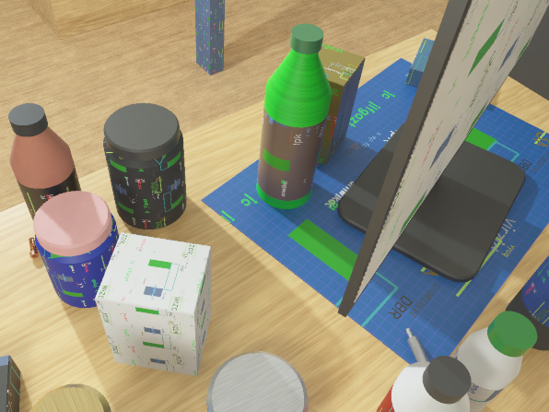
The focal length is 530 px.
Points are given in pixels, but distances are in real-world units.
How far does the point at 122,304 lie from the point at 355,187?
13.24 inches

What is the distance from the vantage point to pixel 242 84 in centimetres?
214.4

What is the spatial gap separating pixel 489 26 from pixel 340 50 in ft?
1.023

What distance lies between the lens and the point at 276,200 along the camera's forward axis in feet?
2.021

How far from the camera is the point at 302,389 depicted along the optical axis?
45.1 centimetres

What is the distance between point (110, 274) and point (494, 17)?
323 mm

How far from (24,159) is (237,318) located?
9.75 inches

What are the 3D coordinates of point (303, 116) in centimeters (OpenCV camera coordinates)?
(2.8, -8.7, 52.2)

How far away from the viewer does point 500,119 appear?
0.772m

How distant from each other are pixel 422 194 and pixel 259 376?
0.719ft

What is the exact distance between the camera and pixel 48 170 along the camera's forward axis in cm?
47.7

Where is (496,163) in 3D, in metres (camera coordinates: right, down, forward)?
(0.282, -0.054, 0.695)

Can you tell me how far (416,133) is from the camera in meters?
0.298

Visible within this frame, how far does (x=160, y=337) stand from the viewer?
17.15 inches

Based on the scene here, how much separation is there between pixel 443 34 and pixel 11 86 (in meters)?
2.103

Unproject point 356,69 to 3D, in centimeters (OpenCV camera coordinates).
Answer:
(9.3, -15.4, 61.1)

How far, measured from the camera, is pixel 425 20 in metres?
2.590

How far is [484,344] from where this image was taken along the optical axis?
15.84 inches
